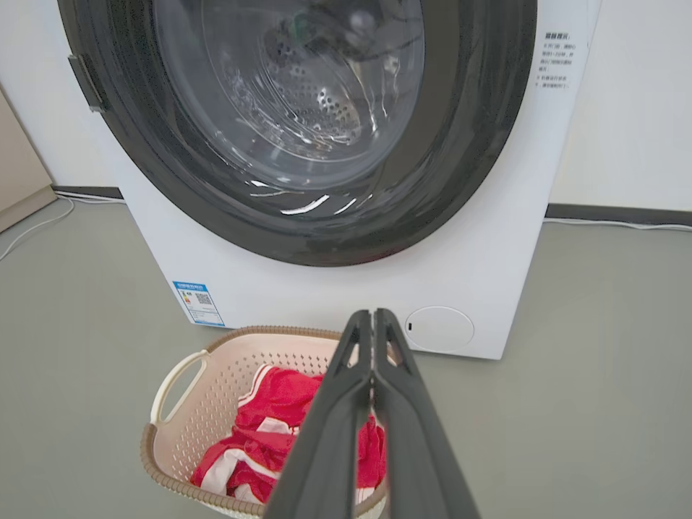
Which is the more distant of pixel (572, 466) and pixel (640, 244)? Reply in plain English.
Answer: That would be pixel (640, 244).
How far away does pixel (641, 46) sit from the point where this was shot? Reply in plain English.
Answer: It's about 78.5cm away.
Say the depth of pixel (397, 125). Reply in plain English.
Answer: 44.0cm or so.
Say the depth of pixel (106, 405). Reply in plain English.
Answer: It's about 65.6cm away.
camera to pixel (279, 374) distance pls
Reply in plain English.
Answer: Estimated at 56.9cm.
